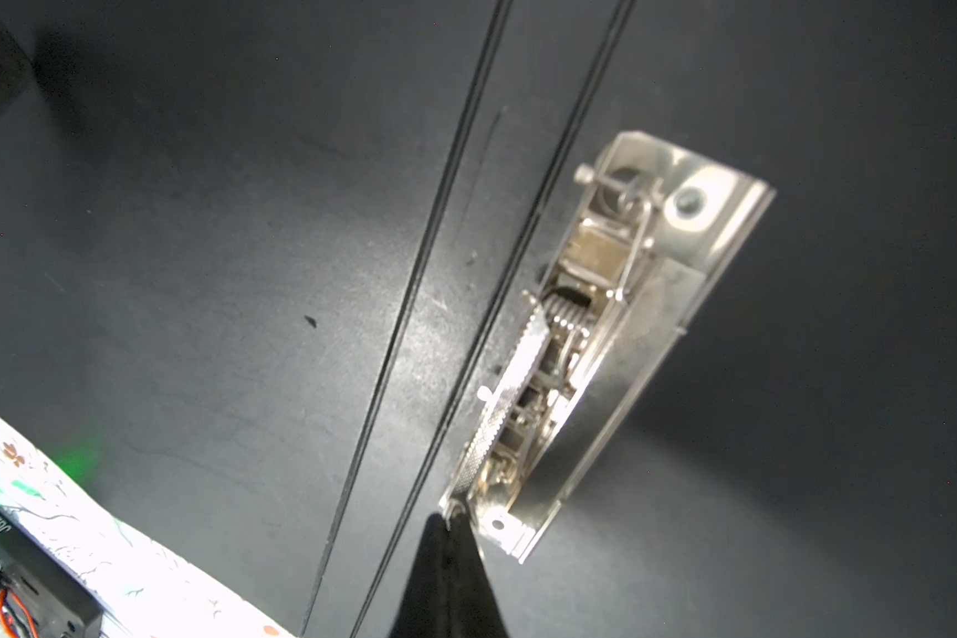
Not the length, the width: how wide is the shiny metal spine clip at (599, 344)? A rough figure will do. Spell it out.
three centimetres

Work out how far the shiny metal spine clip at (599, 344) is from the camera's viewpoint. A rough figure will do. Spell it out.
eight centimetres

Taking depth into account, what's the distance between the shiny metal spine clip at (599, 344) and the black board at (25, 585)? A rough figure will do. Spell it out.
thirty-six centimetres

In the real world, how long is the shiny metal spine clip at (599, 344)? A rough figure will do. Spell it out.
nine centimetres

